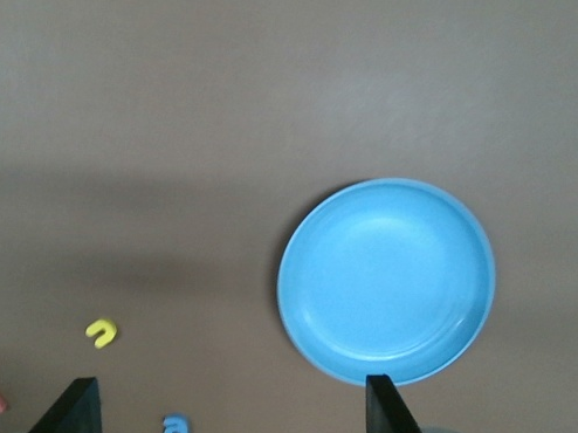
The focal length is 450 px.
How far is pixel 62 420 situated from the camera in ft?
0.383

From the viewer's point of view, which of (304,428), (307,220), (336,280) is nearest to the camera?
(307,220)

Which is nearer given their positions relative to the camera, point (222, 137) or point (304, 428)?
point (222, 137)

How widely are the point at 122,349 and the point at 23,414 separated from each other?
129mm

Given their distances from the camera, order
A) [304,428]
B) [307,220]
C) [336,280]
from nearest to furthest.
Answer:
[307,220] → [336,280] → [304,428]

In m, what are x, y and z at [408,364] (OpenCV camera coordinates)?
(0.116, 0.144, 0.445)

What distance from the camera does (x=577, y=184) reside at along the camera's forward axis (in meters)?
0.440

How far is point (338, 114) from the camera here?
418mm

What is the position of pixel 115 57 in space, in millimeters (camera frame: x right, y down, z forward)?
(-157, -144, 400)

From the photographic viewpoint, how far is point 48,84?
0.400 m

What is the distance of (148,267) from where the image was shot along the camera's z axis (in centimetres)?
43.1

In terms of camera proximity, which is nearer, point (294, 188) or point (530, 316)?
point (294, 188)

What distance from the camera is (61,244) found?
42.3cm

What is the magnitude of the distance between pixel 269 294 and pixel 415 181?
0.564 feet

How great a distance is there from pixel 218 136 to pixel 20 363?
304mm

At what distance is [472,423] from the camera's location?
47.3 centimetres

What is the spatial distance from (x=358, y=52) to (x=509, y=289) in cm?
27.0

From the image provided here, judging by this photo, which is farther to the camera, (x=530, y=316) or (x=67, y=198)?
(x=530, y=316)

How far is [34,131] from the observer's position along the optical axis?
406 millimetres

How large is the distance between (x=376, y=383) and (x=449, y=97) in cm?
34.4

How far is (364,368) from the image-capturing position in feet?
1.453

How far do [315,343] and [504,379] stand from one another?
19.9 cm

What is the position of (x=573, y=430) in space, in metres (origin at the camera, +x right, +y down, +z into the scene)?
(0.293, 0.220, 0.479)
